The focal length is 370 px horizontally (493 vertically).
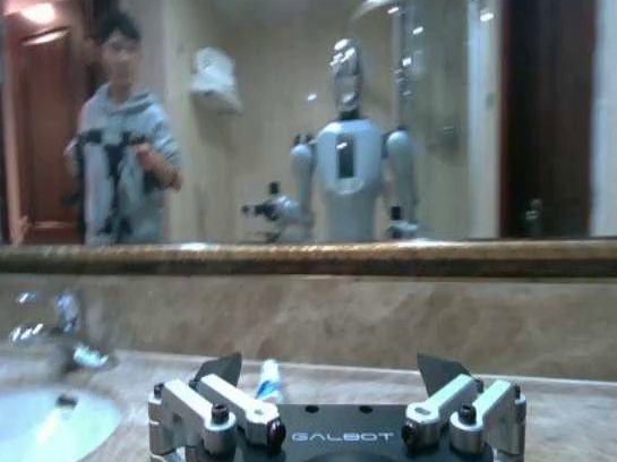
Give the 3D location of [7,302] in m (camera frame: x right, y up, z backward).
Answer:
(-0.696, -0.125, -0.848)

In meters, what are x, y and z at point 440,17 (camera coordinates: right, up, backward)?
(0.753, 0.911, -2.119)

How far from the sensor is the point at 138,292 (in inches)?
30.53

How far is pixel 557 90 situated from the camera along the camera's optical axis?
128.3 centimetres

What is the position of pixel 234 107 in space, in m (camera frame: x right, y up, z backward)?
(-0.499, 0.625, -2.509)

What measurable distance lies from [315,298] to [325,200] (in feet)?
2.519

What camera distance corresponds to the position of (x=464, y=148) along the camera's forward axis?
7.097 feet

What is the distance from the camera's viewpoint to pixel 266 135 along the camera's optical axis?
279.6 centimetres

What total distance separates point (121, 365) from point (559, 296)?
81.0 cm

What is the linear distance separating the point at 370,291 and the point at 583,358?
1.171ft

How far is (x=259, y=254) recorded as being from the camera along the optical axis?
2.294 ft

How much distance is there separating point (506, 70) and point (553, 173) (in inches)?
15.37

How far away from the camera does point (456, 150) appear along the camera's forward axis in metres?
2.189

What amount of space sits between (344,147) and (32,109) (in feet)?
5.632

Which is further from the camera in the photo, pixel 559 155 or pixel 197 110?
pixel 197 110

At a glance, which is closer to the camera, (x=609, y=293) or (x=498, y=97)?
(x=609, y=293)

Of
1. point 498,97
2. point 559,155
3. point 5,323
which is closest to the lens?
point 5,323

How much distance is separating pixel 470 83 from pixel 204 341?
1775mm

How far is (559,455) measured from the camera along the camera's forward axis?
1.404ft

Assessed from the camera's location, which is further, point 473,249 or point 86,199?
point 86,199

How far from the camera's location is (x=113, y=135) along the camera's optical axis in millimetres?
1508

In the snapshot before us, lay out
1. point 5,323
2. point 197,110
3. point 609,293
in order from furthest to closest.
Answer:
point 197,110 → point 5,323 → point 609,293

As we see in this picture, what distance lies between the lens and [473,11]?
1962 mm
